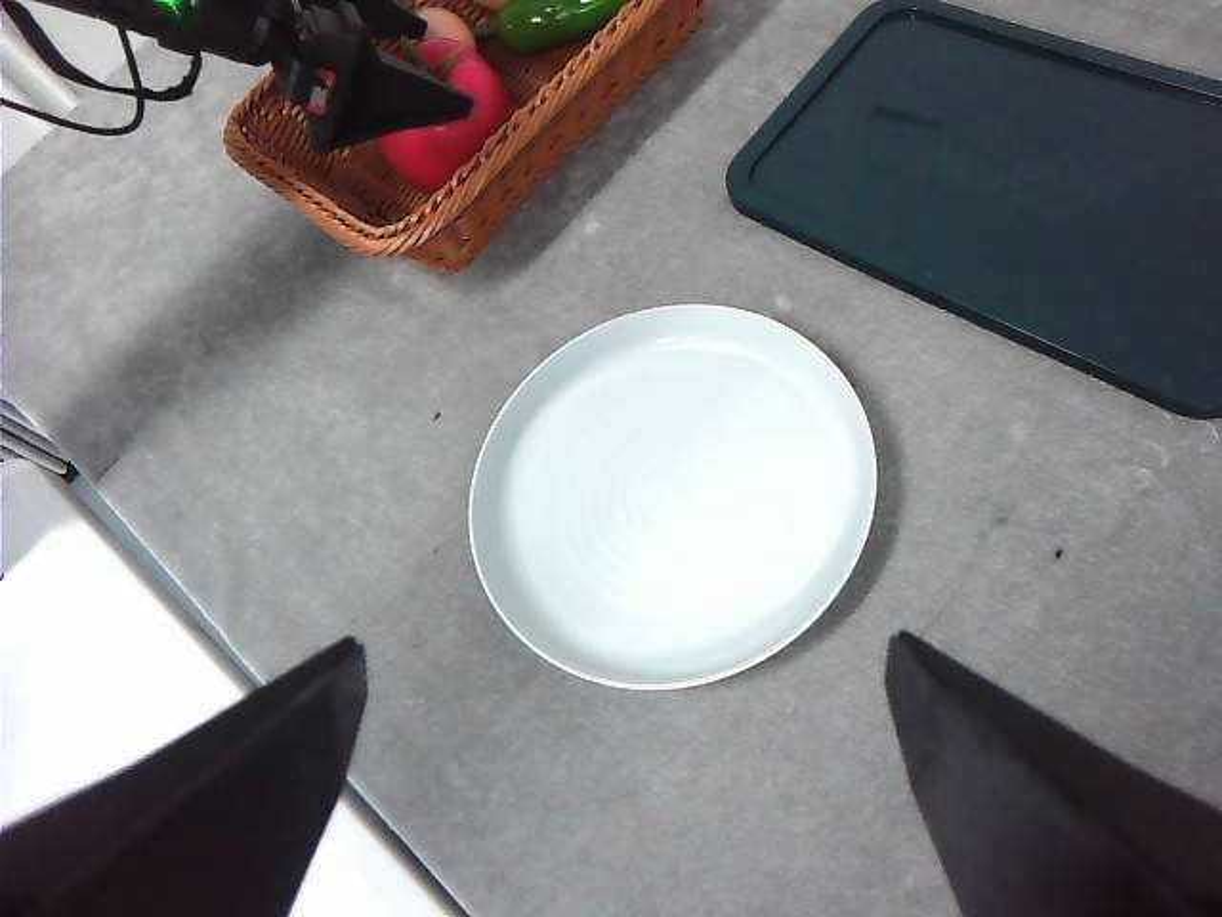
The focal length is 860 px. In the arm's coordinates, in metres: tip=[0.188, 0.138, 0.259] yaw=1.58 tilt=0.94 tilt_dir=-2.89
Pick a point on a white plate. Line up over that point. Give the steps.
White plate: at (673, 493)
Where the gripper would land: (823, 851)
Error right in the image ≈ -0.049 m
Error up in the image ≈ 0.149 m
Image right, in the arm's axes = (cos(yaw), sin(yaw)) = (cos(1.58), sin(1.58)) = (-0.009, 1.000)
Image up, in the arm's axes = (-sin(yaw), cos(yaw)) = (-1.000, -0.009)
Move = error right × image right + error up × image up = -0.049 × (-0.009, 1.000) + 0.149 × (-1.000, -0.009) = (-0.149, -0.050) m
Target = tip + move = (0.188, 0.138) + (-0.149, -0.050) = (0.039, 0.088) m
Length of the move = √((-0.149)² + (-0.050)²) = 0.157 m
Lined up before moving (within 0.02 m)? 0.157 ≥ 0.02, so no
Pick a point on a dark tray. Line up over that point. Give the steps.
Dark tray: at (1032, 190)
Where the gripper would land: (823, 851)
Error right in the image ≈ 0.131 m
Error up in the image ≈ 0.281 m
Image right, in the arm's axes = (cos(yaw), sin(yaw)) = (cos(1.58), sin(1.58)) = (-0.009, 1.000)
Image up, in the arm's axes = (-sin(yaw), cos(yaw)) = (-1.000, -0.009)
Move = error right × image right + error up × image up = 0.131 × (-0.009, 1.000) + 0.281 × (-1.000, -0.009) = (-0.282, 0.128) m
Target = tip + move = (0.188, 0.138) + (-0.282, 0.128) = (-0.094, 0.266) m
Length of the move = √((-0.282)² + 0.128²) = 0.310 m
Lined up before moving (within 0.02 m)? 0.310 ≥ 0.02, so no
